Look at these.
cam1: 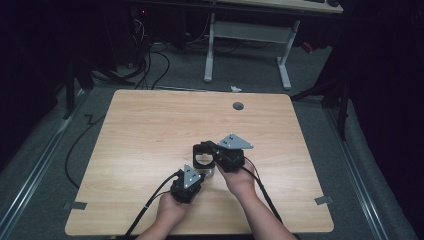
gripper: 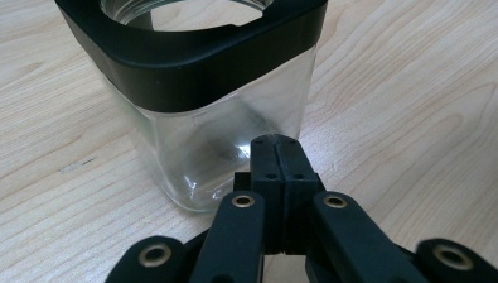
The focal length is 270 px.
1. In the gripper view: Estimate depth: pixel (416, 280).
1.9 in.
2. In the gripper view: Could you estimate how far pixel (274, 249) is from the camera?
3.4 in.
